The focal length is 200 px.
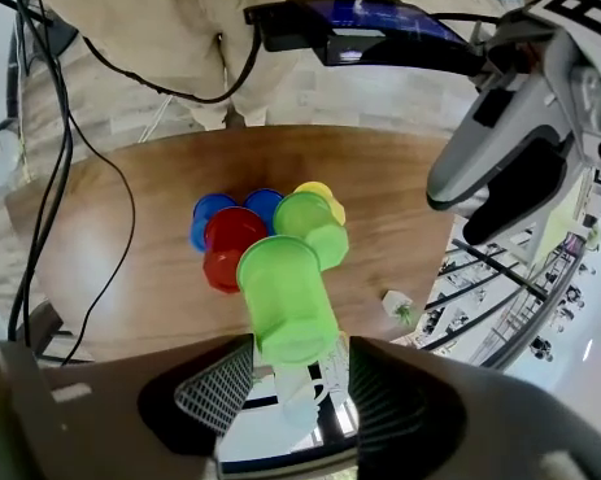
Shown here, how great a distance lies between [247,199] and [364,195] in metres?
0.201

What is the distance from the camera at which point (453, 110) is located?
1.081 metres

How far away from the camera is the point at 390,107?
3.216ft

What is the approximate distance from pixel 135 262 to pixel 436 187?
41.0 cm

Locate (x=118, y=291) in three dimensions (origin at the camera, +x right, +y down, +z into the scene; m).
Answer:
(-0.343, 0.096, 0.286)

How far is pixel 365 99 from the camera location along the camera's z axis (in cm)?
93.3

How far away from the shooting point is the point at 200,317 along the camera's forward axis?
0.355 m

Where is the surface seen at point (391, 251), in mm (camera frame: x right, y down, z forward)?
(200, 24, 410)

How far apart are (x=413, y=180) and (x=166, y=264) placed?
0.480 metres

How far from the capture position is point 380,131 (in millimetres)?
296

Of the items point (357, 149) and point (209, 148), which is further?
point (357, 149)

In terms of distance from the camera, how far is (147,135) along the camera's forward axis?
691 millimetres

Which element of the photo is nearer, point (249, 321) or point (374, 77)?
point (249, 321)

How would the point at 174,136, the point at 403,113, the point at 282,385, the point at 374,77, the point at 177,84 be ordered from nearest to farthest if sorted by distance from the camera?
the point at 174,136 < the point at 177,84 < the point at 282,385 < the point at 374,77 < the point at 403,113

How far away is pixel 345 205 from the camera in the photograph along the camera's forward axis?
13.30 inches

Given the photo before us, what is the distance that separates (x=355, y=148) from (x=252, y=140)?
162 mm

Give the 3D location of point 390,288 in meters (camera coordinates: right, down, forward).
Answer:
(0.225, 0.122, 0.461)

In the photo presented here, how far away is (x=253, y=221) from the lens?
19.6 centimetres

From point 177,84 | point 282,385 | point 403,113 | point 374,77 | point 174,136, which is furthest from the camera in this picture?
point 403,113

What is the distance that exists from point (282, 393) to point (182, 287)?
30.1 cm

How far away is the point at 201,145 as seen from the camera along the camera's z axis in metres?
0.242

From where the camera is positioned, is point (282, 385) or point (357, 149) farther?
point (282, 385)

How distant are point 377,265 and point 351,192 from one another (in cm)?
18.2
